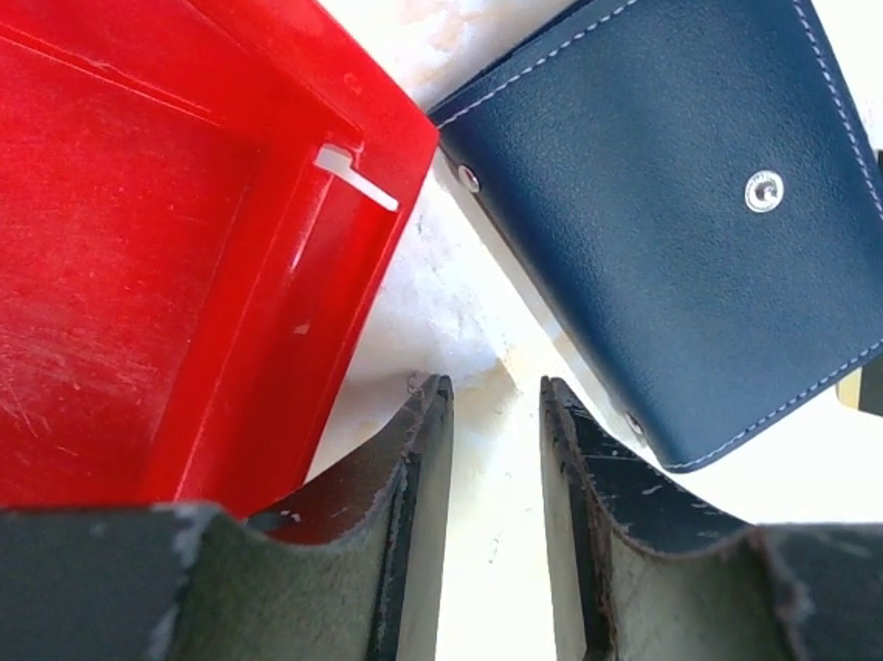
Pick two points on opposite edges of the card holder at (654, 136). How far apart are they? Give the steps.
Physical span ≈ 7.7 cm
Edge pixels: (544, 299), (848, 93)
Span in the image = √((848 - 544)² + (299 - 93)²) = 367 px
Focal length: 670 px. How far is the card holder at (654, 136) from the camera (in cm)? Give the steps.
Distance from the camera = focal length · physical span / span in the image = 670 · 7.7 / 367 = 14.1 cm
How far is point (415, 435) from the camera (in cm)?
11.4
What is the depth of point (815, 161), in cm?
14.1
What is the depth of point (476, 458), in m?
0.160
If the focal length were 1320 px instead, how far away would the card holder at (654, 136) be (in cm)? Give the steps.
Distance from the camera = focal length · physical span / span in the image = 1320 · 7.7 / 367 = 27.7 cm
